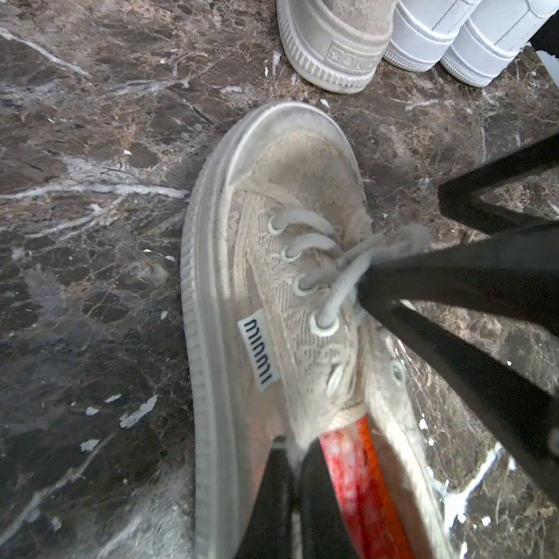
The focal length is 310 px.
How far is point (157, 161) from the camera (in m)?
0.186
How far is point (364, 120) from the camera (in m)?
0.259
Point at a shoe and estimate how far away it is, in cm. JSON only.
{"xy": [335, 33], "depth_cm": 21.4}
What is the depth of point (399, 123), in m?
0.273
